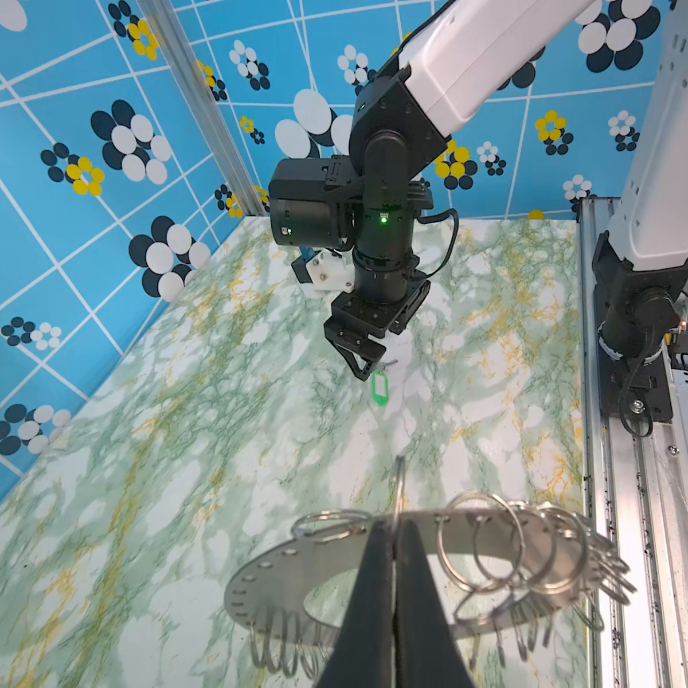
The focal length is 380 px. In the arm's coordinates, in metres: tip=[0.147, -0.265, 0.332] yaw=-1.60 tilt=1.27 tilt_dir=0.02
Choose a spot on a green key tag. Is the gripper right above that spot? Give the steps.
Green key tag: at (380, 397)
Where the gripper would land: (458, 683)
Gap right in the image ≈ -0.063 m
Gap up in the image ≈ 0.268 m
Image right, in the arm's axes = (cos(yaw), sin(yaw)) = (cos(-1.60), sin(-1.60)) = (-0.029, -1.000)
Image up, in the arm's axes = (-sin(yaw), cos(yaw)) = (1.000, -0.029)
Move = gap right · image right + gap up · image up = -0.063 · (-0.029, -1.000) + 0.268 · (1.000, -0.029) = (0.270, 0.055) m
Target = tip + move = (0.147, -0.265) + (0.270, 0.055) = (0.417, -0.210) m
Length of the move = √(0.270² + 0.055²) = 0.276 m
Lined up (within 0.02 m)? 0.276 ≥ 0.02, so no
